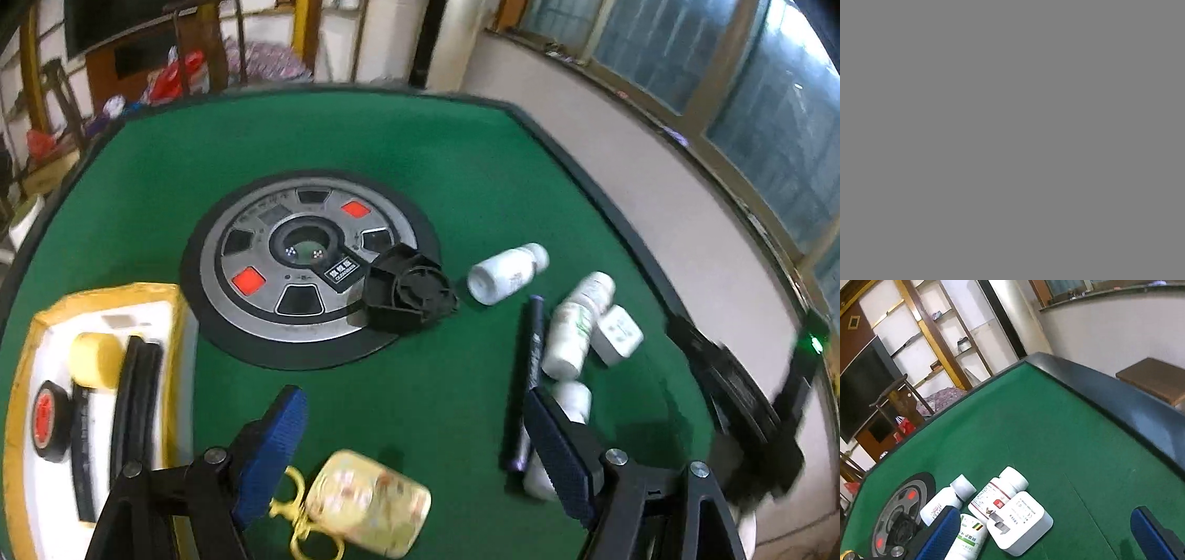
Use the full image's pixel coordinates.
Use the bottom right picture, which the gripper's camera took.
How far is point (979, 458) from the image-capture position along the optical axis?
12.01 inches

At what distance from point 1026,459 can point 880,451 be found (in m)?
2.68

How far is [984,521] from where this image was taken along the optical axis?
0.536ft

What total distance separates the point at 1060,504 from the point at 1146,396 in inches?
6.80

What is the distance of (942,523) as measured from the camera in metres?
0.09

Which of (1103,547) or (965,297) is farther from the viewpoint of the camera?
(965,297)

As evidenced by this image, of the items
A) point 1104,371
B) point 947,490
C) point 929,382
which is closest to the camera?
point 947,490

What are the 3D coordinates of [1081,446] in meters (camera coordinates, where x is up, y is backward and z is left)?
(-0.029, -0.213, -0.076)

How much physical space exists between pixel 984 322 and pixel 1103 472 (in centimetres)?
222.0

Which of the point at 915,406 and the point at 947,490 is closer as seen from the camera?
the point at 947,490

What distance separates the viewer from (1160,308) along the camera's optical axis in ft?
2.03

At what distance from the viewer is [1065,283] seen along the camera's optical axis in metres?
1.36

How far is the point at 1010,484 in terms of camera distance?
181mm

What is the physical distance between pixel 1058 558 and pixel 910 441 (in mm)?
623

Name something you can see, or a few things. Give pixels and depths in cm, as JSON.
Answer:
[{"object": "white charger", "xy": [1022, 527], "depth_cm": 13.9}]

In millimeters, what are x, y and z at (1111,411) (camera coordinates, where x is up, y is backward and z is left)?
(13, -220, -117)

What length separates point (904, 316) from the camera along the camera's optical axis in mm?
1786

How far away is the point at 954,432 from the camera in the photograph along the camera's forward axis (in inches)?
17.79
